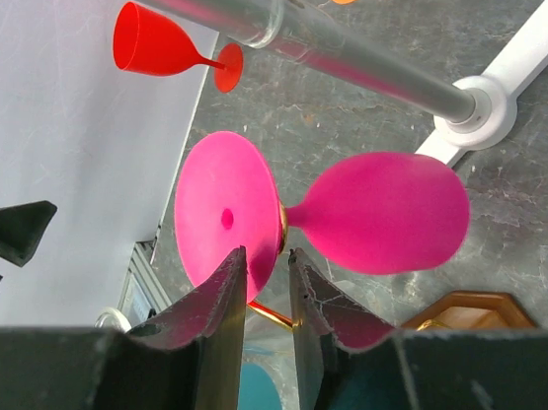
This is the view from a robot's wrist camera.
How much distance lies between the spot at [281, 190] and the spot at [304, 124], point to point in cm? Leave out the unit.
9.1
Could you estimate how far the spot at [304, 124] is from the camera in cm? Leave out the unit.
48.6
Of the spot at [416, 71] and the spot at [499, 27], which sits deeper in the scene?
spot at [499, 27]
